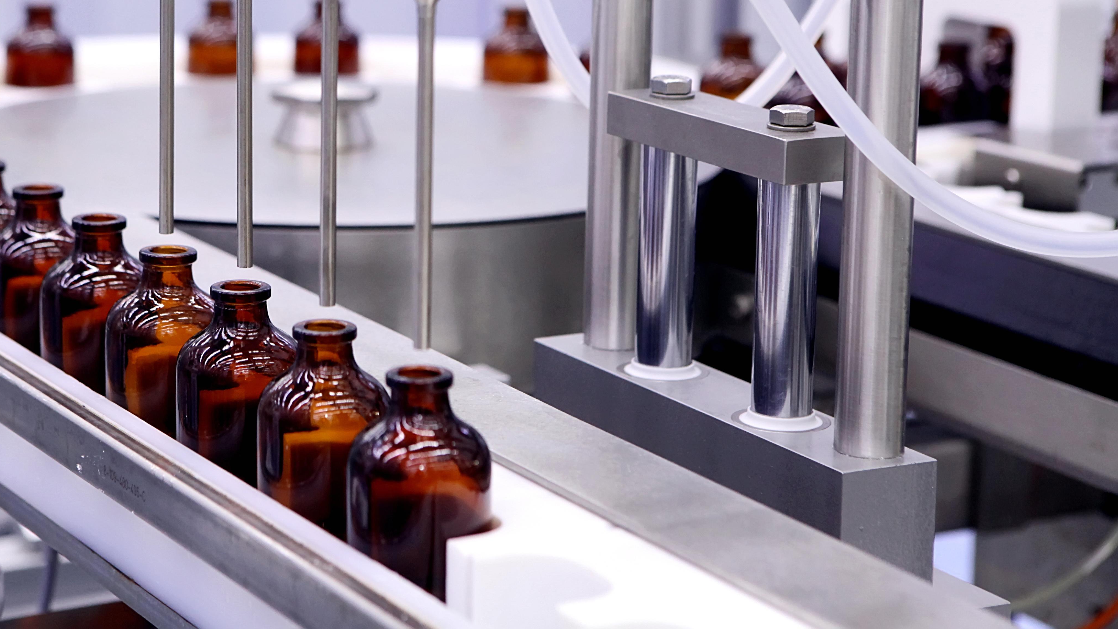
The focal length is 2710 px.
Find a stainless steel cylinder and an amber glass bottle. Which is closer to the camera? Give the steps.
Stainless steel cylinder: at (871, 188), depth ≈ 90.5 cm
Amber glass bottle: at (418, 480), depth ≈ 82.0 cm
Compare the depths: 82.0 < 90.5
Answer: amber glass bottle
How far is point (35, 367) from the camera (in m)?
0.983
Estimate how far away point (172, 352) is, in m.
0.941
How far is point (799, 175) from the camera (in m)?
0.897
